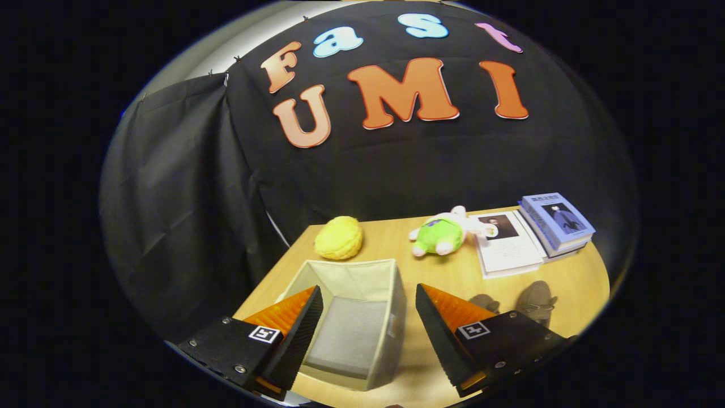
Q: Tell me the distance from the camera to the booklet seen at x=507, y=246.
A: 37.7 centimetres
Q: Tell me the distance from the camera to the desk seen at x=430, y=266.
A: 45.6 centimetres
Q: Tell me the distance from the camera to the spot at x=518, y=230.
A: 40.8 centimetres
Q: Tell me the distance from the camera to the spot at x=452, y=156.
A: 61.1 centimetres
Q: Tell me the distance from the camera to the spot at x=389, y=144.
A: 66.2 centimetres
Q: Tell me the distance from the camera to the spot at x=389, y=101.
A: 57.0 centimetres
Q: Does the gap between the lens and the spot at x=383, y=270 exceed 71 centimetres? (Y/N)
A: N
